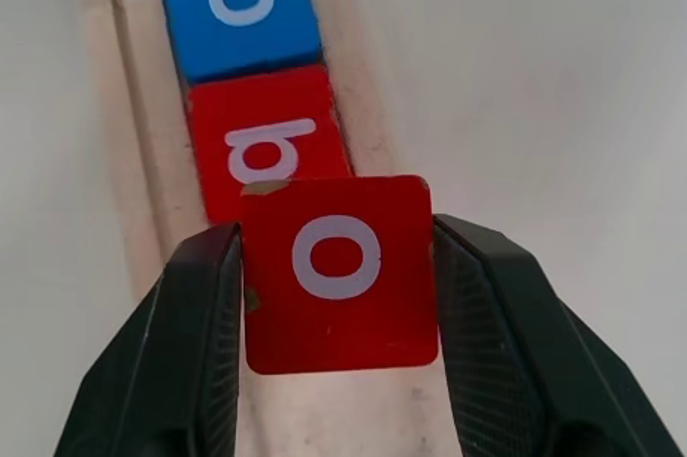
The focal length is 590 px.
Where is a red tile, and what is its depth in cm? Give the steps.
Position in the image: (336, 250)
Edge pixels: (334, 180), (343, 370)
Apparent size = sqrt((343 - 334)^2 + (370 - 180)^2) = 190 px
Physical size ≈ 3.1 cm
Depth = focal length * physical size / apparent size = 590 * 3.1 / 190 = 9.6 cm
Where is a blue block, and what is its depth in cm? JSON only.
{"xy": [241, 14], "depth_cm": 12.2}
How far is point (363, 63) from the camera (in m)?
0.14
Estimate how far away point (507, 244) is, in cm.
8.3
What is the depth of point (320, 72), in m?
0.12
